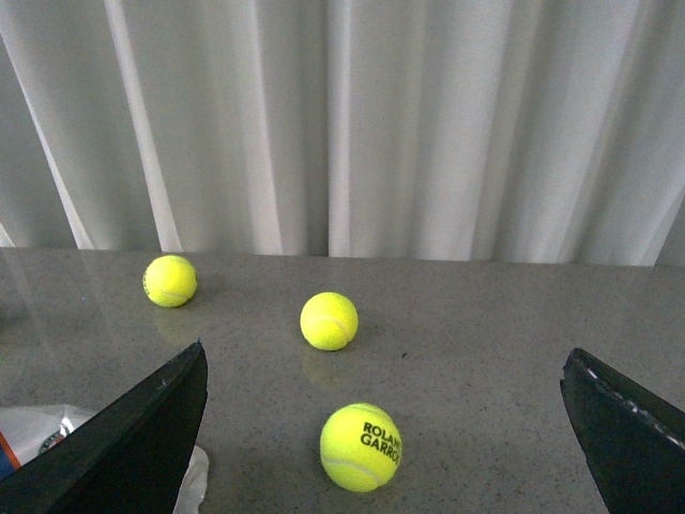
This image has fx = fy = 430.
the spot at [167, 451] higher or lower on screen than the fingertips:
lower
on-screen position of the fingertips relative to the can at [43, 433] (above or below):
above
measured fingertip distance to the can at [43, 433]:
13 inches
